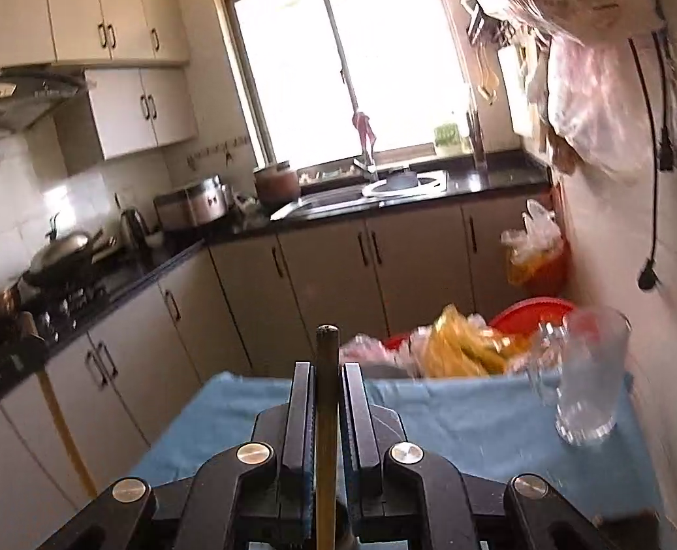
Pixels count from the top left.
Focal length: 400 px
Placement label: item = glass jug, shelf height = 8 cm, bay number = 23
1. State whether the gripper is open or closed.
The gripper is nearly closed, with its jaws around a thin upright stick.
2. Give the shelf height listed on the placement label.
The shelf height listed is 8 cm.
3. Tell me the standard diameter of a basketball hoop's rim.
18 inches (about 46 cm)
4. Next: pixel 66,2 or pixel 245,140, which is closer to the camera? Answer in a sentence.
Comparing pixel 66,2 with pixel 245,140, the nearer to the camera is pixel 66,2.
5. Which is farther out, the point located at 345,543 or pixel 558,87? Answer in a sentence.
Depth comparison of the point located at 345,543 and pixel 558,87: the farther is pixel 558,87.
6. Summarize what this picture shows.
A robot gripper holds an upright stick in a kitchen with pale cabinets, dark countertops, a bright window, and a blue-covered table with a clear pitcher on it.
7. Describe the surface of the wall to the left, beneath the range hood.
It is covered in pale, shiny tiles with visible grout lines.
